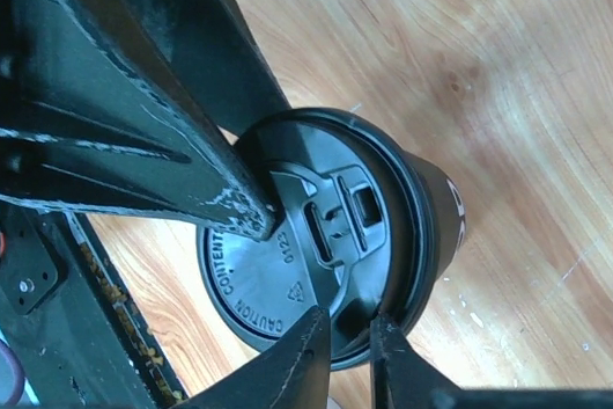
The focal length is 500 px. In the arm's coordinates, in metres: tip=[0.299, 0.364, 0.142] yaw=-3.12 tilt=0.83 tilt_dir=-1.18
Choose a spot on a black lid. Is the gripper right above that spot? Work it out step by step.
Black lid: at (334, 261)
Going straight down, the gripper lands at: (355, 314)
Error right in the picture ≈ -0.008 m
Error up in the picture ≈ 0.015 m
Picture right, in the arm's axes = (cos(yaw), sin(yaw)) = (cos(-3.12), sin(-3.12)) = (-1.000, -0.022)
Picture up, in the arm's axes = (-sin(yaw), cos(yaw)) = (0.022, -1.000)
Move = error right × picture right + error up × picture up = -0.008 × (-1.000, -0.022) + 0.015 × (0.022, -1.000) = (0.008, -0.015) m
Target = tip + move = (0.299, 0.364) + (0.008, -0.015) = (0.307, 0.349) m
Length of the move = √(0.008² + (-0.015)²) = 0.017 m
Lined up (within 0.02 m)? 0.017 < 0.02, so yes
